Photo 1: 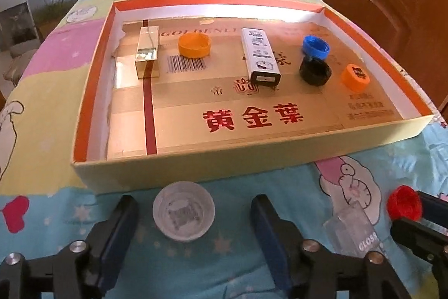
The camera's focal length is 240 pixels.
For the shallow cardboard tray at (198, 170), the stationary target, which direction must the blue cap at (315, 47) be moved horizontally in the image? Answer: left
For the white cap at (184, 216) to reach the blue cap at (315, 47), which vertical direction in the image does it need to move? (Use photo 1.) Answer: up
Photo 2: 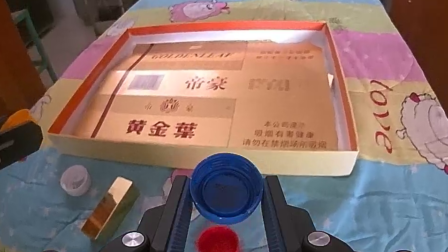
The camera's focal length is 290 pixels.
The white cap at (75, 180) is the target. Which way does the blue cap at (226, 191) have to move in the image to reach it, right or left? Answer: left
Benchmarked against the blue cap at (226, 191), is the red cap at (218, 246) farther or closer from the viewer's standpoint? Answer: farther
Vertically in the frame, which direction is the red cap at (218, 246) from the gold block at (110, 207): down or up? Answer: down
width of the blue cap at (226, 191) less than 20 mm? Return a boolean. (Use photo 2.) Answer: false
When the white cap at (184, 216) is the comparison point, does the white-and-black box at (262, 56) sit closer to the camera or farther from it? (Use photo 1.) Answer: farther
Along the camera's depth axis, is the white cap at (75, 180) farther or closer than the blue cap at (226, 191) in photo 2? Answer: farther
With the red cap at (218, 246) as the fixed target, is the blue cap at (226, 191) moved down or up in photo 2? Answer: down
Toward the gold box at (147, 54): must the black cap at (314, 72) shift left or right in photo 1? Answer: left
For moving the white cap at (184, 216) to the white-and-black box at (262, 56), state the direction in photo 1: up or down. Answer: up
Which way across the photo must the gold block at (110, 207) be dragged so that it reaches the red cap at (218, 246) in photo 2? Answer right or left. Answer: right
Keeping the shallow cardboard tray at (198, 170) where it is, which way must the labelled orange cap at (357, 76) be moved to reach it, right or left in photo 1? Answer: left
